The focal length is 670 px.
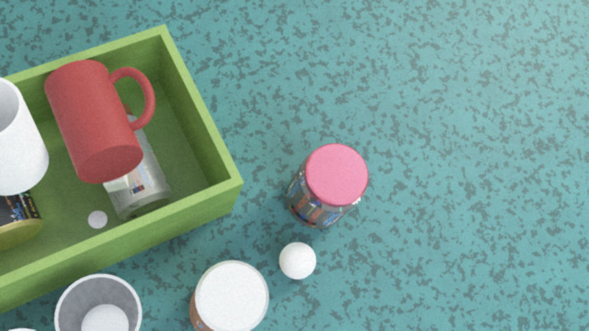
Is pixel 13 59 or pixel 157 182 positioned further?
pixel 13 59

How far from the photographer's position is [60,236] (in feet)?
2.488

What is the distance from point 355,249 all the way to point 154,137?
28.1 cm

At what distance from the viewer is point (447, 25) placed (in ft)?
3.169

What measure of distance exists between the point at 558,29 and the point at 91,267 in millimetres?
744

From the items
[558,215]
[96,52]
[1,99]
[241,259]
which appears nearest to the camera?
[1,99]

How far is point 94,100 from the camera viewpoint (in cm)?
66.7

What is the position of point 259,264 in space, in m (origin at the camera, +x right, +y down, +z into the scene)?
(-0.042, 0.117, 0.797)

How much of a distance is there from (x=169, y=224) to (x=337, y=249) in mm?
220

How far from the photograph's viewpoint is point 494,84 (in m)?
0.949

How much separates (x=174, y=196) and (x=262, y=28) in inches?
10.36

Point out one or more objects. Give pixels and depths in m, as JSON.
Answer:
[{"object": "coin", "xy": [97, 219], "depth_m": 0.771}, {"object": "jar", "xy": [327, 186], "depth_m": 0.732}, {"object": "mug", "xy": [97, 119], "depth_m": 0.657}, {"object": "ball", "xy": [297, 260], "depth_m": 0.765}]

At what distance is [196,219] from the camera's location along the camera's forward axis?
752 mm

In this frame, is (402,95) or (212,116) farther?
(402,95)

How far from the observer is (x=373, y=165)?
0.870 meters

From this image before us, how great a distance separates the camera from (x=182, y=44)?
34.25 inches

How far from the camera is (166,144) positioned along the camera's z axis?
81.9 cm

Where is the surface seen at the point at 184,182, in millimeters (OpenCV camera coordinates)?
(-132, 21, 808)
